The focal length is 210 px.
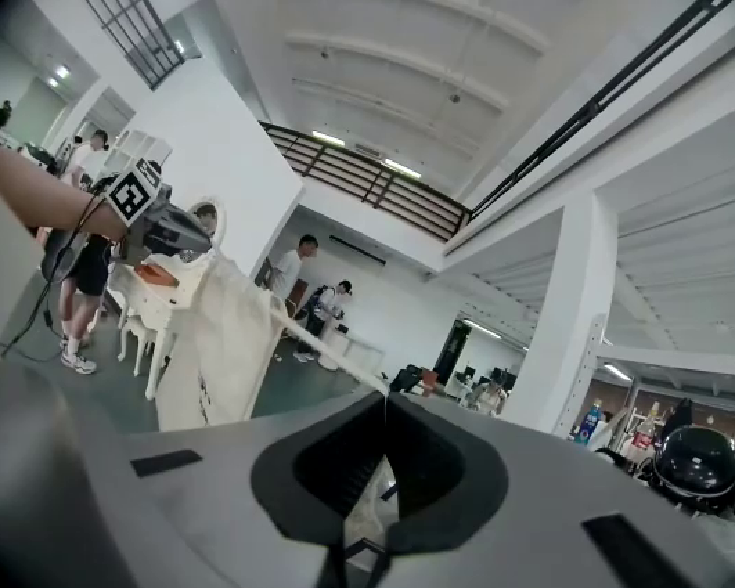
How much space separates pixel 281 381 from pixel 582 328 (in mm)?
3007

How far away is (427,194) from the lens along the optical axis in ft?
10.914

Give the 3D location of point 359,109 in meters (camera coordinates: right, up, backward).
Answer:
(-0.326, 4.882, -4.533)

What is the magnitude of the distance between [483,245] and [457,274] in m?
1.158

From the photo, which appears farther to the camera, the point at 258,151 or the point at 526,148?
the point at 526,148

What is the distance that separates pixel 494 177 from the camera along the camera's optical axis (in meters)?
4.009

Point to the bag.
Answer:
(223,350)

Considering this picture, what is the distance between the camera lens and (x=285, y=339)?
4.263 meters

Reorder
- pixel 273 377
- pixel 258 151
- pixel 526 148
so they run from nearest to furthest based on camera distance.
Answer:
pixel 258 151, pixel 273 377, pixel 526 148

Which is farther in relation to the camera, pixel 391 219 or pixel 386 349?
pixel 386 349

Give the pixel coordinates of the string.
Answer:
(327, 353)

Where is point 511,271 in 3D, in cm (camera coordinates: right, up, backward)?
(192.2, 29.7, -243.5)

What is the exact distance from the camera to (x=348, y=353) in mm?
4141

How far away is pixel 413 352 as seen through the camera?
4.199m

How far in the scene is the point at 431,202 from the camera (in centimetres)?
331.9

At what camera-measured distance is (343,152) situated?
337.7 cm

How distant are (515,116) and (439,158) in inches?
108.22

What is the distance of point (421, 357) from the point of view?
4.208 meters

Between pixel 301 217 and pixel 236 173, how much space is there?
251.9 cm
